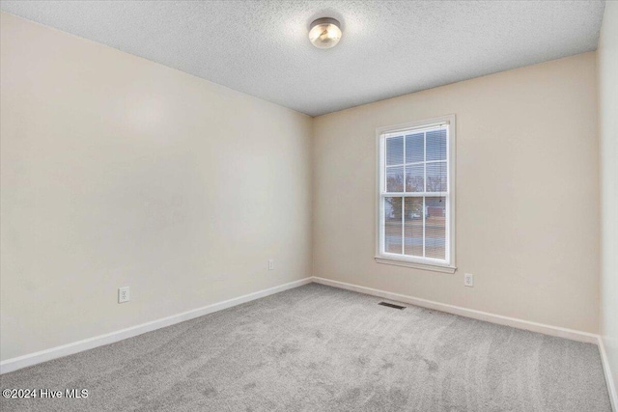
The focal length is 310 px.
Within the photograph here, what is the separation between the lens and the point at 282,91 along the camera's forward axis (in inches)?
142

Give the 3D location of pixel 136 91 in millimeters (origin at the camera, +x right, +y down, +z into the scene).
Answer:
(-1546, -1031, 2785)

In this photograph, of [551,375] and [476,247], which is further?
[476,247]

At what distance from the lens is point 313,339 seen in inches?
105

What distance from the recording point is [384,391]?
1.94 m

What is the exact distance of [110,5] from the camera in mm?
2066

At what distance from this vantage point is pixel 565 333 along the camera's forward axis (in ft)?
8.87

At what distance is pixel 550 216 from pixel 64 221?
160 inches

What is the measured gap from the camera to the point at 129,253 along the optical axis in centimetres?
273

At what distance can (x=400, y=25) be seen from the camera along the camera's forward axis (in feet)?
7.43

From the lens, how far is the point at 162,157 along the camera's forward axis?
9.71 ft

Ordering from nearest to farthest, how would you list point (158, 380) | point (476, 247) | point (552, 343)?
point (158, 380), point (552, 343), point (476, 247)

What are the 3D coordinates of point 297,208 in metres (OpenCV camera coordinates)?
(-0.16, 0.04, 4.45)

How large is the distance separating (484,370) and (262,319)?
195cm

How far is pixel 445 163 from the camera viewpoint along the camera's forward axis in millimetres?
3449

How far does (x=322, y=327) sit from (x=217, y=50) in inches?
104

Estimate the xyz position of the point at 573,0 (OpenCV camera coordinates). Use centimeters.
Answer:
(168, -131, 198)

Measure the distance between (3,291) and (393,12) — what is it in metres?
3.27

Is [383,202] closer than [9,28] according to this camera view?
No

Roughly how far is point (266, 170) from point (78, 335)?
2.47 m

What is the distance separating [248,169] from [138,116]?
4.29 ft

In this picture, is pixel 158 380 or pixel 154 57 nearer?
pixel 158 380

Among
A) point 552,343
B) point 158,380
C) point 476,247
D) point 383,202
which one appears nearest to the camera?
point 158,380
